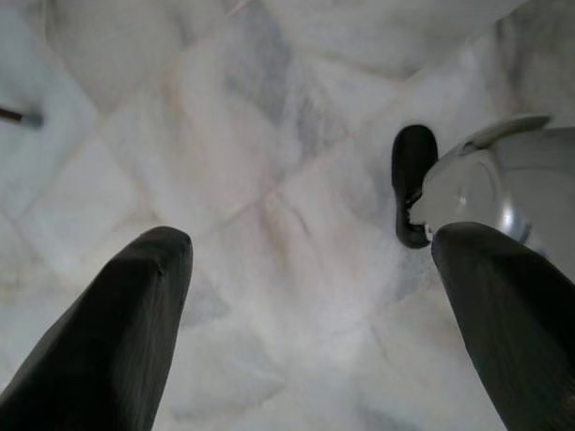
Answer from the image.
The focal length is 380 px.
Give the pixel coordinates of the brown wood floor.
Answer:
The camera can't see the brown wood floor from here.
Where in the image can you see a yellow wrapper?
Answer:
I don't see a yellow wrapper.
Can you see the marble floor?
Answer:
Yes
